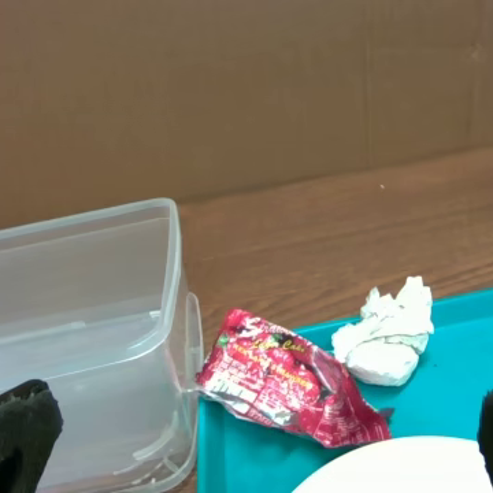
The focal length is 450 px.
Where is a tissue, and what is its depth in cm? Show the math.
Position in the image: (386, 336)
Endpoints: (354, 376), (429, 289)
Span in the image = sqrt((429 - 354)**2 + (376 - 289)**2) = 115 px
Physical span ~ 7.9 cm
Distance from the camera = focal length * physical span / span in the image = 450 * 7.9 / 115 = 30.9 cm
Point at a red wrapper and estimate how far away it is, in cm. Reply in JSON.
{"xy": [289, 390], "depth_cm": 28.0}
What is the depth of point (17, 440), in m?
0.081
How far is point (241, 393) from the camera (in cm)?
28.4
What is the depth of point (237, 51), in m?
0.539
